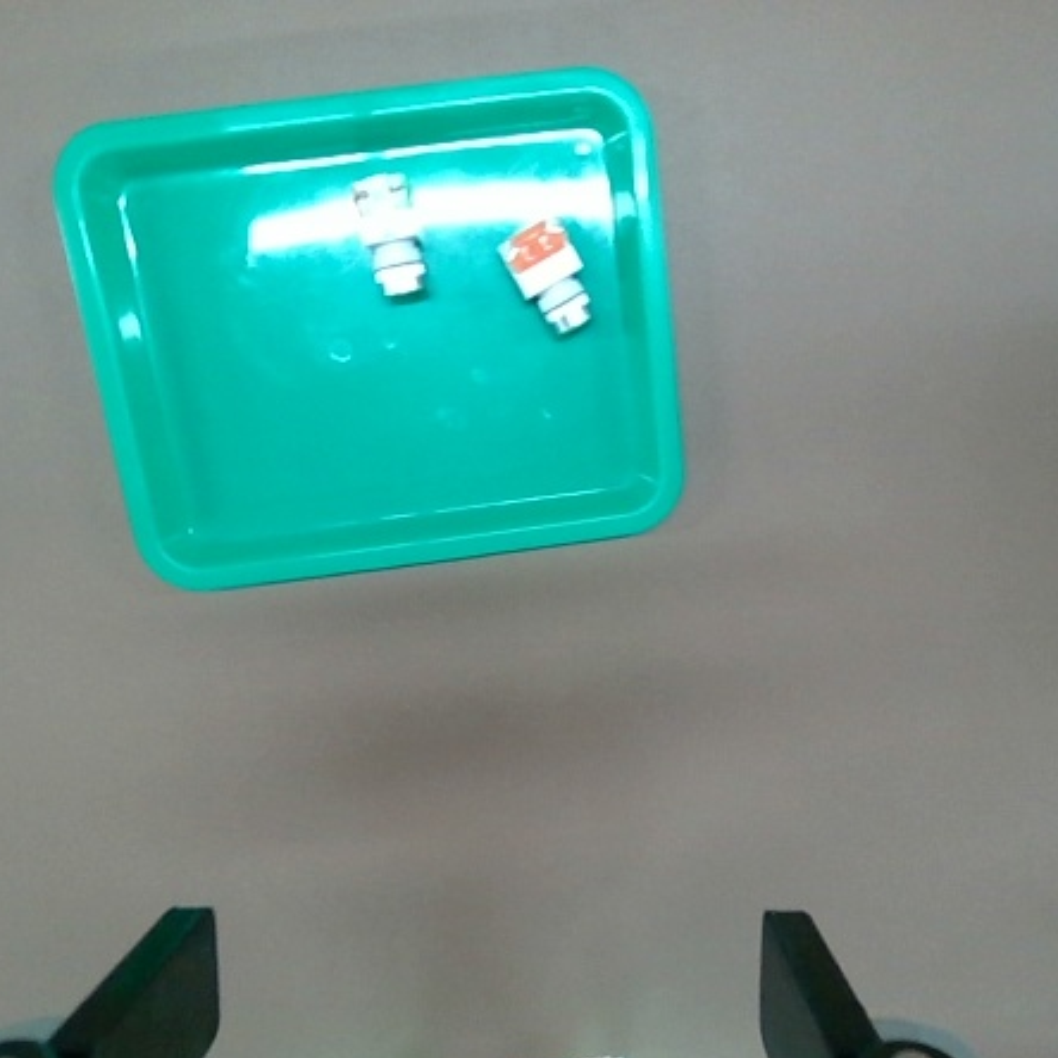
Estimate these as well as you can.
Quick check: width of the green tray seen at (356, 456), in metres?
=> 0.334
the depth at the green tray seen at (356, 456), in metres?
=> 0.575
